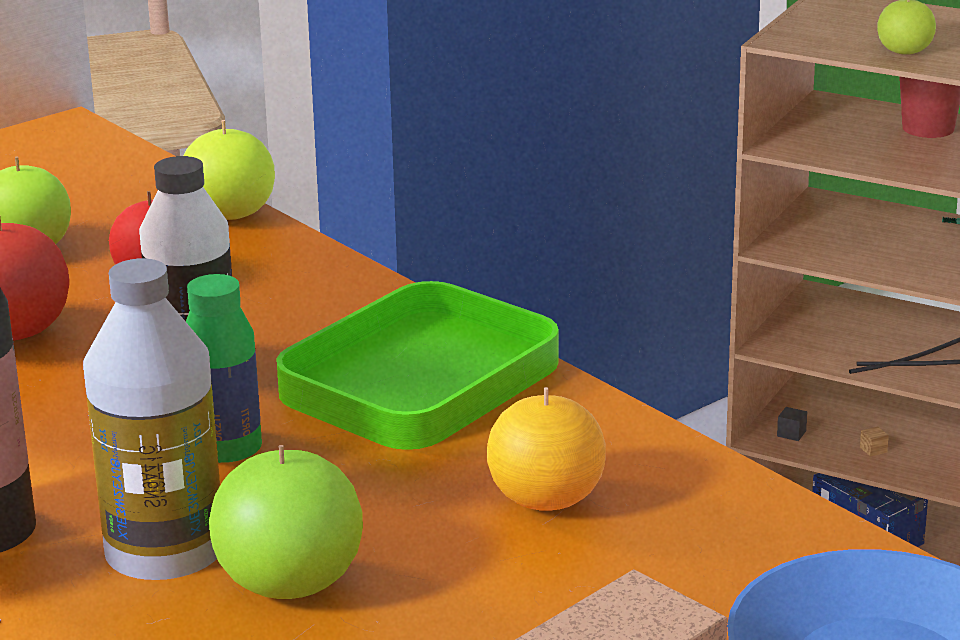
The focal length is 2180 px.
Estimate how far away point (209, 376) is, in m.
1.161
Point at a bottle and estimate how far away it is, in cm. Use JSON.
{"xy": [151, 430], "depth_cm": 114.0}
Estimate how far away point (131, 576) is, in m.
1.184
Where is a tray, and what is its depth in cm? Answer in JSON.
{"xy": [417, 364], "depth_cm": 139.2}
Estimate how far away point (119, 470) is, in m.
1.154
